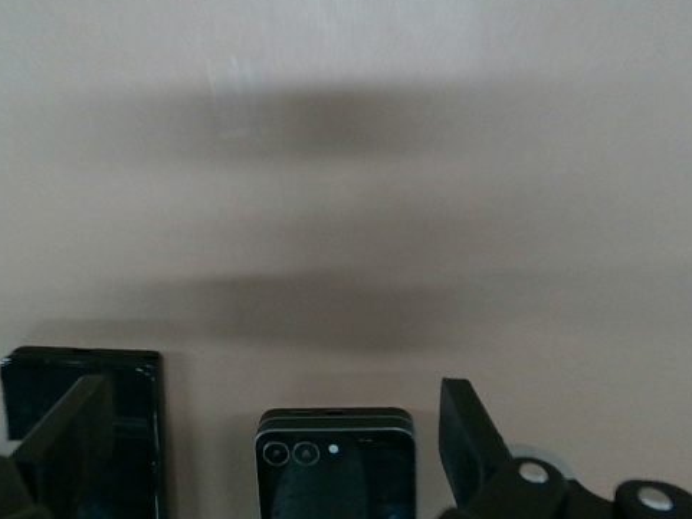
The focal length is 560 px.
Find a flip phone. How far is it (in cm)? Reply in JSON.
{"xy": [337, 467], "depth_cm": 24.1}
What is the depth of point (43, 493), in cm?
11.3
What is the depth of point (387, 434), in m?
0.238
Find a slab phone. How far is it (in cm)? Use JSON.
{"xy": [135, 432], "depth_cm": 25.1}
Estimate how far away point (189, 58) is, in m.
0.222
